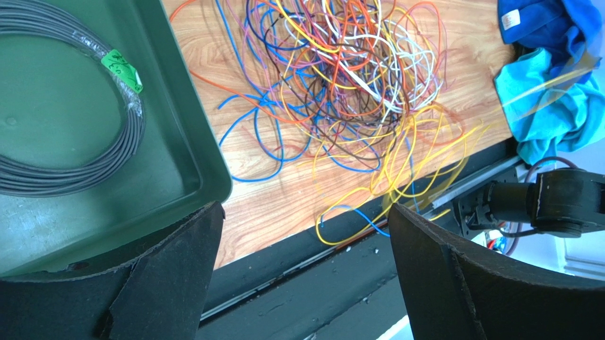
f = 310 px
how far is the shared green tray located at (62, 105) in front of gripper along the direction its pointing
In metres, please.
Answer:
0.082 m
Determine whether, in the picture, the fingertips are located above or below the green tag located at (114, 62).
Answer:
Below
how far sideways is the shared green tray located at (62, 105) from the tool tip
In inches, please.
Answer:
Left: 6.4 in
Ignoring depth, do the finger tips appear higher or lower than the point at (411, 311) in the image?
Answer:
Higher
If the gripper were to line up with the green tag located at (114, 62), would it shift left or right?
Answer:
Left
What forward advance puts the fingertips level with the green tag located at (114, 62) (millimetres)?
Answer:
110 mm
